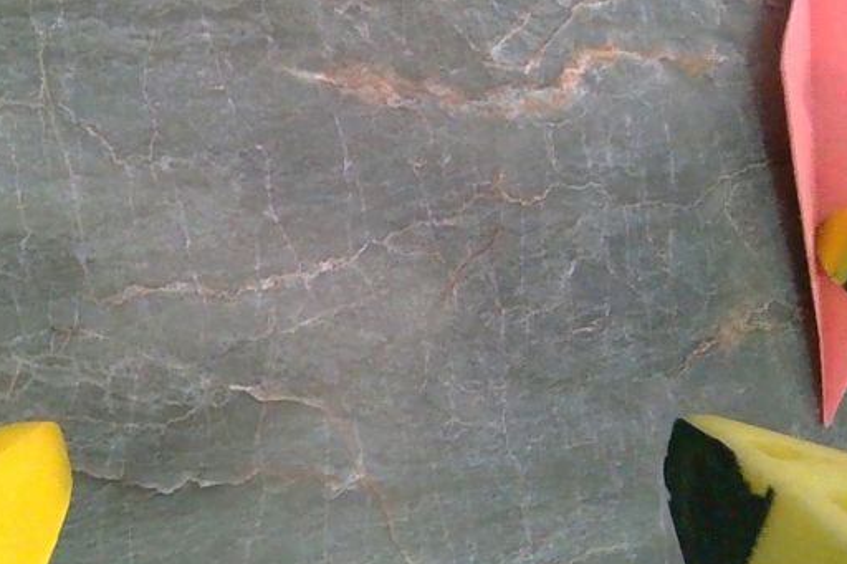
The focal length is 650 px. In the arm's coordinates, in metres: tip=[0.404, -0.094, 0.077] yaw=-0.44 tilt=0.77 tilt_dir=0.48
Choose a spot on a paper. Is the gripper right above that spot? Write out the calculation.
Paper: pixel (836, 40)
Going straight down, the gripper lands at: (223, 396)
Offset right in the picture ~ 0.262 m
Offset up in the picture ~ 0.129 m
Picture right, in the arm's axes = (cos(yaw), sin(yaw)) = (cos(-0.44), sin(-0.44)) = (0.905, -0.426)
Picture up, in the arm's axes = (-sin(yaw), cos(yaw)) = (0.426, 0.905)
Move = offset right * picture right + offset up * picture up = 0.262 * (0.905, -0.426) + 0.129 * (0.426, 0.905) = (0.292, 0.005) m
Target = tip + move = (0.404, -0.094) + (0.292, 0.005) = (0.696, -0.089) m
Length of the move = sqrt(0.292**2 + 0.005**2) = 0.292 m
Lined up (within 0.02 m)? 0.292 >= 0.02, so no
